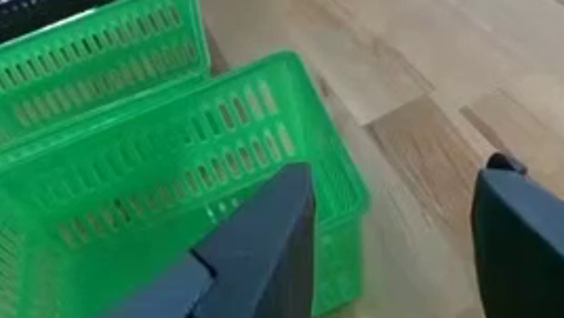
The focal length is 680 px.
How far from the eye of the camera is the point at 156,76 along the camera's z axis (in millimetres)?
433

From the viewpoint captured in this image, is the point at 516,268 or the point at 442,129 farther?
the point at 442,129

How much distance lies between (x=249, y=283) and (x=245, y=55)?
371 millimetres

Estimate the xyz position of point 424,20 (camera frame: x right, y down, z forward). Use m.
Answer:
(0.086, -0.083, 0.399)

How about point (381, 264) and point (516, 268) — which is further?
point (381, 264)

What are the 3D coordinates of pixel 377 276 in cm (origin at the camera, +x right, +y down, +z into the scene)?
(4.0, 4.7, 28.4)

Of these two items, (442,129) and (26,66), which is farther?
(26,66)

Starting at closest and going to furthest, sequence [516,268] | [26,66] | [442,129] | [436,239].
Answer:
[516,268] < [436,239] < [442,129] < [26,66]

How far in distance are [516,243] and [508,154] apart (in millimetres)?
234

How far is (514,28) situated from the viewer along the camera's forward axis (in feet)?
1.208

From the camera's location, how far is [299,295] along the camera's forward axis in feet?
0.282

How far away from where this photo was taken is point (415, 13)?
40.7cm

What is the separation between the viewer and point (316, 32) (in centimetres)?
42.4

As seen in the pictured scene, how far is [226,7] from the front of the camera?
48.4 centimetres

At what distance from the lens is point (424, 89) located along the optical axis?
1.168 feet

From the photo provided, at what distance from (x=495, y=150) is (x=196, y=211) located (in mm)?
146

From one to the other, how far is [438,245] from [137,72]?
230 mm

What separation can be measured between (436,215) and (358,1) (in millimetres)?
190

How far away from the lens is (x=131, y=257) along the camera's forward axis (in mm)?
331

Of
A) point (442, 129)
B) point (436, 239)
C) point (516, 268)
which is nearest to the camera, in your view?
point (516, 268)

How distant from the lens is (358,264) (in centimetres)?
25.7

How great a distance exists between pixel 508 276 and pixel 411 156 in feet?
0.783

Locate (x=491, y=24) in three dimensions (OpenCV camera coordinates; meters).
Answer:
(0.120, -0.077, 0.378)
